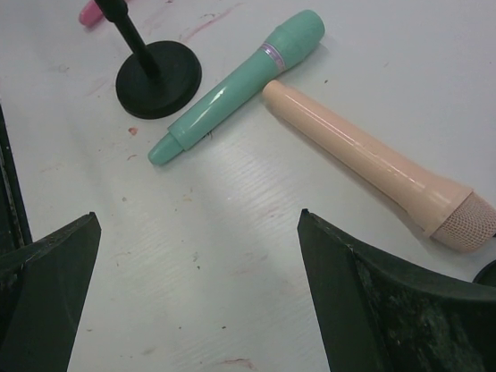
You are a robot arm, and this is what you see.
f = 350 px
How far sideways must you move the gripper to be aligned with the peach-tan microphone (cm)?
right 18.5 cm

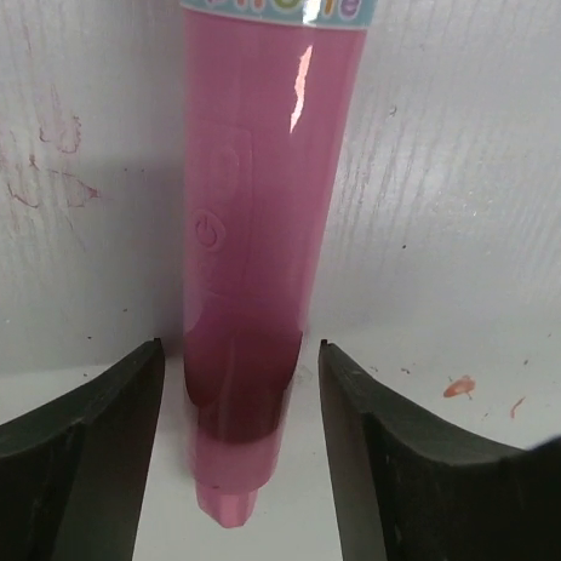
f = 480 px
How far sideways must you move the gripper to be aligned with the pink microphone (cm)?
right 0.8 cm

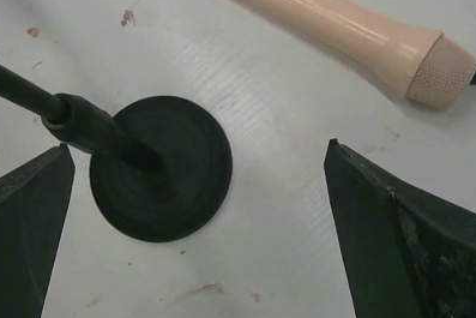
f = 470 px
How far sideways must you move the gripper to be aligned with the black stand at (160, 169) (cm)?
left 3.5 cm

